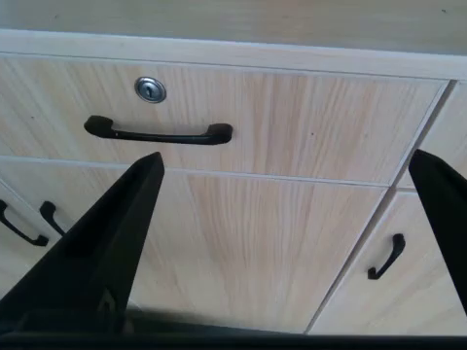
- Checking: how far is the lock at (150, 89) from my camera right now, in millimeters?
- 275 millimeters
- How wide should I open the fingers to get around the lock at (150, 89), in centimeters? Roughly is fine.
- 3 centimeters
